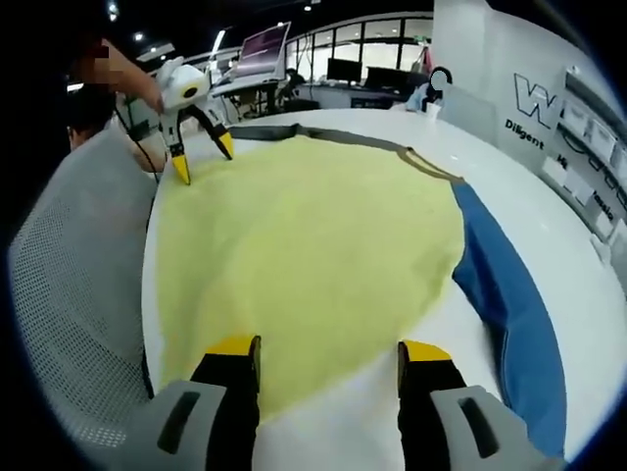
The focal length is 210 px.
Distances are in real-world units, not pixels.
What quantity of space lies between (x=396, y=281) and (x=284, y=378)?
10.4 cm

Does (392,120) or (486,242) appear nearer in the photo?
(486,242)

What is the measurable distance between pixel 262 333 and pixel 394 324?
0.086 meters

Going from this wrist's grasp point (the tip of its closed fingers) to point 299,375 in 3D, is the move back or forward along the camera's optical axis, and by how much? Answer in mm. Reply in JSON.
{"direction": "back", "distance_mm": 25}

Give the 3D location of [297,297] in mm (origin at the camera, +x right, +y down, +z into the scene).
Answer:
(-18, 36, 139)

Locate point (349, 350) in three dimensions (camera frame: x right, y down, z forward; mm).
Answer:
(15, 64, 114)

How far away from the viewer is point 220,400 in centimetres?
4.6

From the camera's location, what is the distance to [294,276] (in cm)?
15.1

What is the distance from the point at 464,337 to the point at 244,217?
22.2 centimetres

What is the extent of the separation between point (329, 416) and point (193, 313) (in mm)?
114

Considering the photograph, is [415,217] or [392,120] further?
[392,120]

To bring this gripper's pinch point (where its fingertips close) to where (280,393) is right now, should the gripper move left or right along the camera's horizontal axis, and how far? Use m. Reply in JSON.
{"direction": "left", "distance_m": 0.036}

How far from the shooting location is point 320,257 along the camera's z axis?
164mm

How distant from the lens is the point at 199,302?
0.129 metres

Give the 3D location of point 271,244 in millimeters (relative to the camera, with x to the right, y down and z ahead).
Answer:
(-44, 0, 171)

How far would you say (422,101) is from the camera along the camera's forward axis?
1.465 metres

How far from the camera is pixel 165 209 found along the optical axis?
0.703ft

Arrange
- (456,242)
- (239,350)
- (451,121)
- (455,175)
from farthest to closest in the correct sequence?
(451,121), (455,175), (456,242), (239,350)

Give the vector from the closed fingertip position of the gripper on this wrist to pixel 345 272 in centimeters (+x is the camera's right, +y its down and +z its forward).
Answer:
(0.5, -3.5, 2.7)

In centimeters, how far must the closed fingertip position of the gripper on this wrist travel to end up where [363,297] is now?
2.8

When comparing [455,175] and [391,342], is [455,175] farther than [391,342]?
Yes

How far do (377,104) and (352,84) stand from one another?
1.577 feet

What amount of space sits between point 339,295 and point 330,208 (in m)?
0.099

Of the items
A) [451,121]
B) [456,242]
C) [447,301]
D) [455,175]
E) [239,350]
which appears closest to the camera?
[239,350]

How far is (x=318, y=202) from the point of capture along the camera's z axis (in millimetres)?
215

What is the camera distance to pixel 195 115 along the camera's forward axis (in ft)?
0.801

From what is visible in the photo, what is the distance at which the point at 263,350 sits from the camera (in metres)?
0.111
